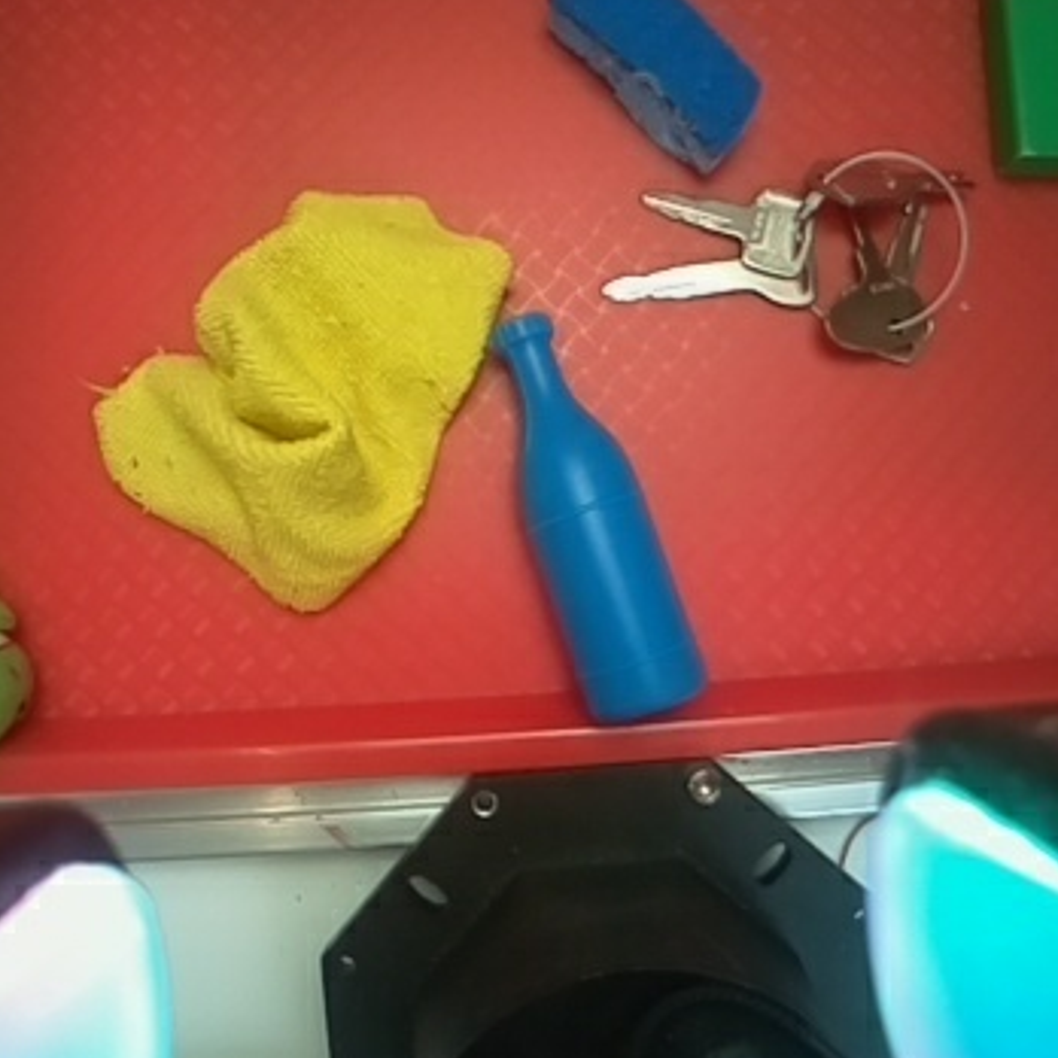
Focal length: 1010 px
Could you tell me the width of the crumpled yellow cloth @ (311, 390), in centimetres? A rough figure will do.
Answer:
~7 cm.
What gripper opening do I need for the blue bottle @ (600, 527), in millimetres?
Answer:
~30 mm.
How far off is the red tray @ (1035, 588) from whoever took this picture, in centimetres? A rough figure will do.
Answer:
~29 cm.
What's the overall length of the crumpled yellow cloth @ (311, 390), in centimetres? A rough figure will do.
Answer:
~11 cm.
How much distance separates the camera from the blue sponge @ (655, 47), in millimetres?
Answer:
~271 mm.
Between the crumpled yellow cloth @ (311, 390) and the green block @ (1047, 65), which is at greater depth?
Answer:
The green block.
